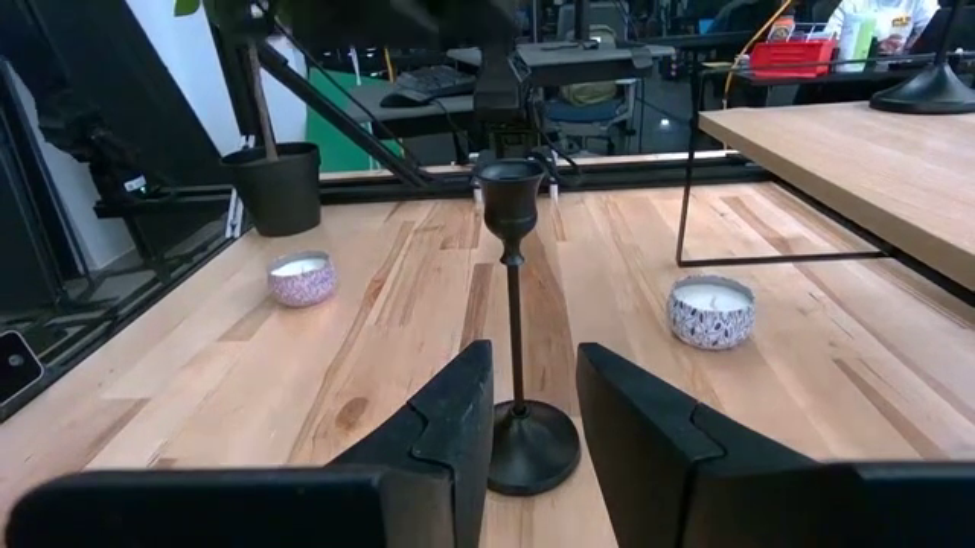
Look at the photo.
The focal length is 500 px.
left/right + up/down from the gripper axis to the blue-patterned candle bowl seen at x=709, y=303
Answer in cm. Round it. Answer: Right by 15 centimeters; down by 9 centimeters.
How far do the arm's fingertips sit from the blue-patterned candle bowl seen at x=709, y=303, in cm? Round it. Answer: 30 centimeters.
